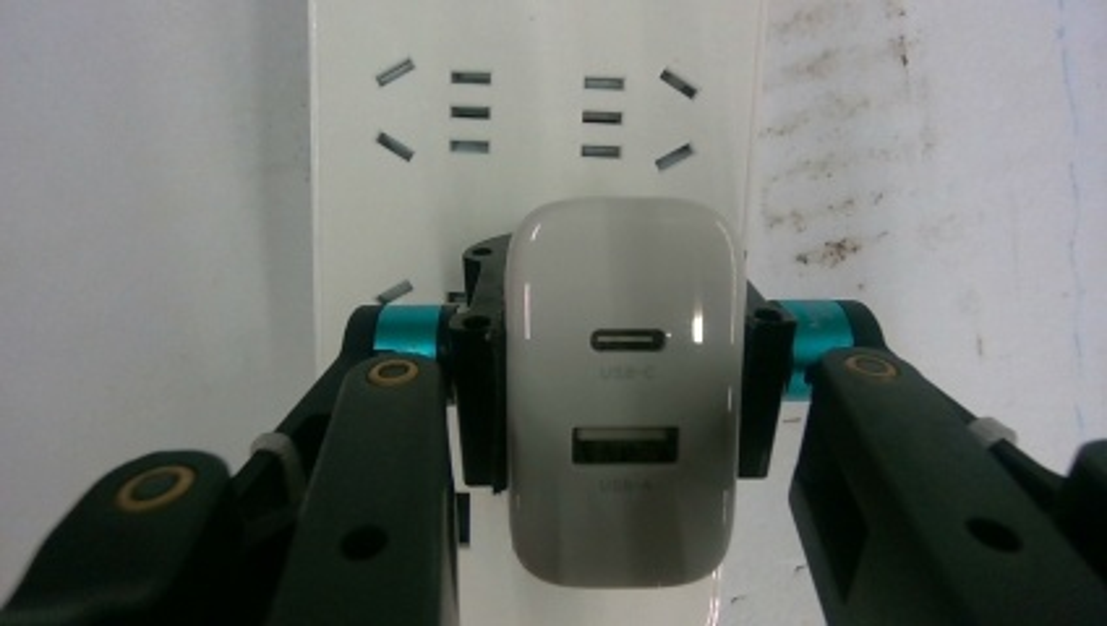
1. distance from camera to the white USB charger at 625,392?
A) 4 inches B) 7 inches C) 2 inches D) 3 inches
D)
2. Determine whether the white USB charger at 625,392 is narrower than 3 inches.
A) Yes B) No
A)
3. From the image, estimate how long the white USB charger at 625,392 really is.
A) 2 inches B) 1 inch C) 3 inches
A)
